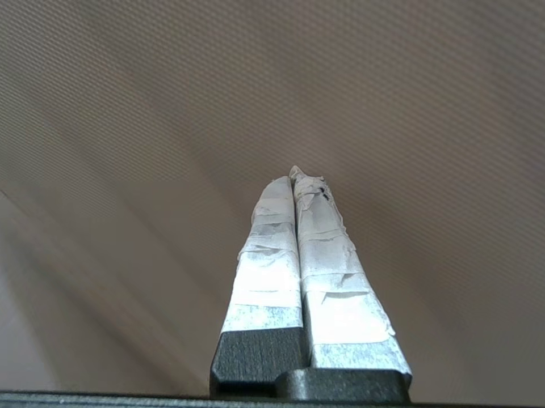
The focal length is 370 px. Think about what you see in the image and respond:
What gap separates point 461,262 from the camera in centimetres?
19.9

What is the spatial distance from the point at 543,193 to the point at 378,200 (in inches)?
2.86

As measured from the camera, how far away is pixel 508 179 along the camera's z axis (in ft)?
0.554

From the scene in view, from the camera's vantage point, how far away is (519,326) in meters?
0.214

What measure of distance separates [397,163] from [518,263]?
89 mm

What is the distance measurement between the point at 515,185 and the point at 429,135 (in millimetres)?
47

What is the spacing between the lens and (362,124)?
167 mm

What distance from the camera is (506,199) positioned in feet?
0.574

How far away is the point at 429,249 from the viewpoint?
0.195m

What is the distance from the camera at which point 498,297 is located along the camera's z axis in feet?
0.684

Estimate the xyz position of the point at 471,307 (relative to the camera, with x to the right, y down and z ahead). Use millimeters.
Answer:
(114, 60, 211)

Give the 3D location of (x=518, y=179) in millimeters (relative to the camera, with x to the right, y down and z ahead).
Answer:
(112, -11, 168)

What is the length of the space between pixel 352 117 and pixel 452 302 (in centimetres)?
12.3

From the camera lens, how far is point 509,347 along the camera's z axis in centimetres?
21.7

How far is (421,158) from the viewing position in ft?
0.566

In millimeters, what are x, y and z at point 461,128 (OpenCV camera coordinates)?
(82, -33, 160)
